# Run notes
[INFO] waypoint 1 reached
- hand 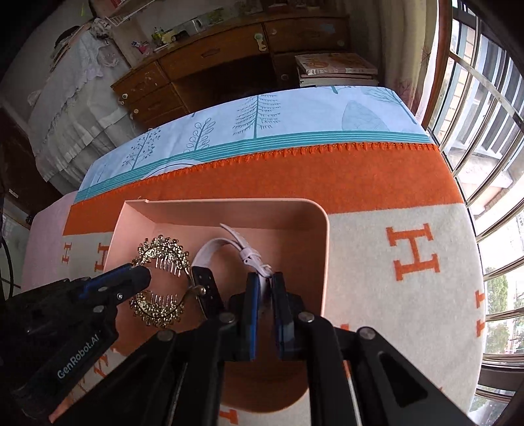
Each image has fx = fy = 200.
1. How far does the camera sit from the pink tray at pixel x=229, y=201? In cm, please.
12.9
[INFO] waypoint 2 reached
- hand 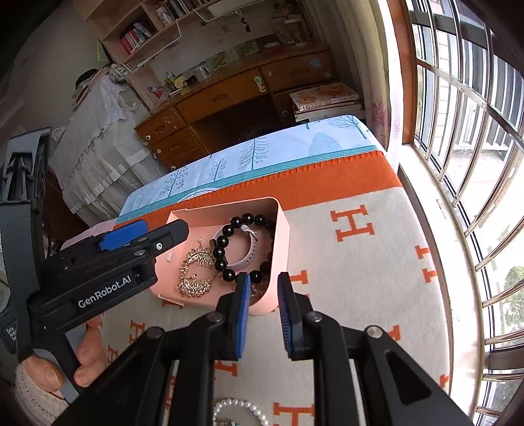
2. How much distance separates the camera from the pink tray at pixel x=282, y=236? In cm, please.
21.6
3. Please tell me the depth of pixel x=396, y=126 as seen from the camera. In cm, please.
46.1
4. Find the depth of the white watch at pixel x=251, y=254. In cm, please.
23.5
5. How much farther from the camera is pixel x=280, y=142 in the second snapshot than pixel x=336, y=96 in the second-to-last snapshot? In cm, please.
14.3
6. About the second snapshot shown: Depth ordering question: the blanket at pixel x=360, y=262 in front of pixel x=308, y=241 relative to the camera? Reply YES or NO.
YES
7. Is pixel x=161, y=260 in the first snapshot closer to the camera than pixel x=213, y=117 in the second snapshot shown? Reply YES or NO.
YES
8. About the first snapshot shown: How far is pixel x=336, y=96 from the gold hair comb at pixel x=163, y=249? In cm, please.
28.1
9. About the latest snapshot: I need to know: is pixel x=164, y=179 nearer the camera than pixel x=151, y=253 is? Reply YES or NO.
NO
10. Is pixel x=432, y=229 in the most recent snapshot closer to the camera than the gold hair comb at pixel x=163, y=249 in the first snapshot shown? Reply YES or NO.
NO
